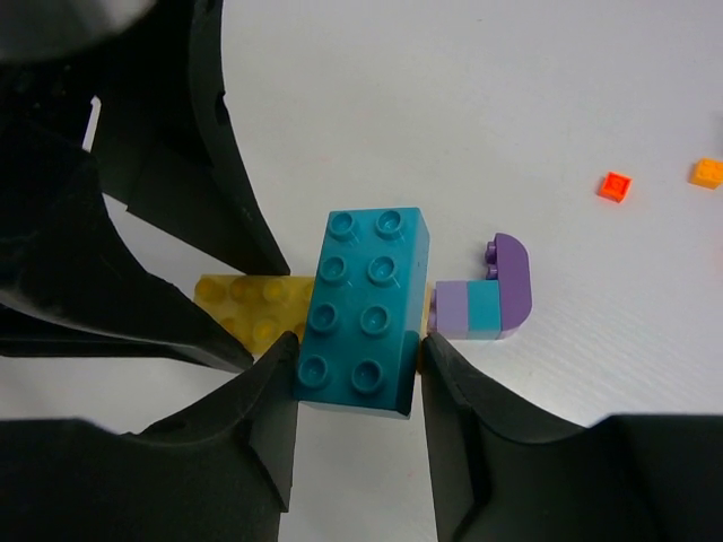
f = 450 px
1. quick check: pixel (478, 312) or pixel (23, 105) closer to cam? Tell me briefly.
Of pixel (478, 312) and pixel (23, 105), the shallower in depth is pixel (23, 105).
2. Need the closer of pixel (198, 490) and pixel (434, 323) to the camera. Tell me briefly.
Comparing pixel (198, 490) and pixel (434, 323), the smaller distance from the camera belongs to pixel (198, 490).
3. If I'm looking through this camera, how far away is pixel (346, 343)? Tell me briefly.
In this image, the depth of pixel (346, 343) is roughly 0.129 metres.
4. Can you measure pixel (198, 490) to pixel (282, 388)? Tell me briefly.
Measured point to point, pixel (198, 490) and pixel (282, 388) are 0.055 metres apart.
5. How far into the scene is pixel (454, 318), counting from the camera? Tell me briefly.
In camera coordinates, pixel (454, 318) has a depth of 0.268 metres.
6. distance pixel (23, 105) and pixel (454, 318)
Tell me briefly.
A straight line from pixel (23, 105) to pixel (454, 318) would be 0.232 metres long.
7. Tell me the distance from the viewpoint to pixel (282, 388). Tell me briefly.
From the viewpoint of this photo, pixel (282, 388) is 0.111 metres away.
